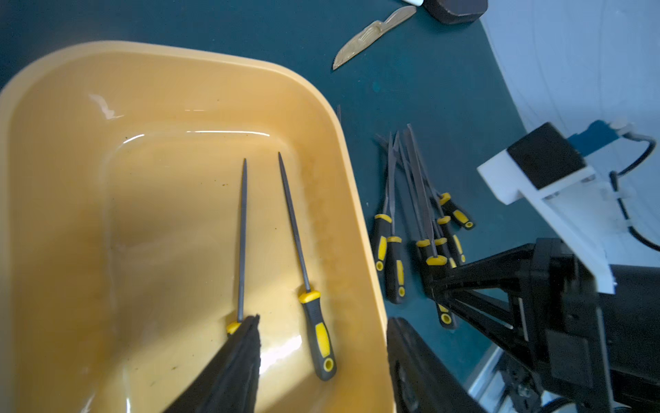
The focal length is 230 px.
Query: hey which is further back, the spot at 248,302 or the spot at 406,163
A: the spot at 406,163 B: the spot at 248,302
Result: A
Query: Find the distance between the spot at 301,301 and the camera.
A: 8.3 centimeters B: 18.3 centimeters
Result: B
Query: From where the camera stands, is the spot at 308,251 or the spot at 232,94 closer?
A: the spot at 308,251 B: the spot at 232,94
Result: B
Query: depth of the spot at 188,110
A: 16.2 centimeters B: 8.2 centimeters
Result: A
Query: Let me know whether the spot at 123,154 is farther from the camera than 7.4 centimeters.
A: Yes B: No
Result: A
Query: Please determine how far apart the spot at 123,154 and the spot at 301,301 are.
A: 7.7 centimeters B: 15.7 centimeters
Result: B
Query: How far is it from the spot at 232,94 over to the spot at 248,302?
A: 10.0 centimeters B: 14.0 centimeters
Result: B
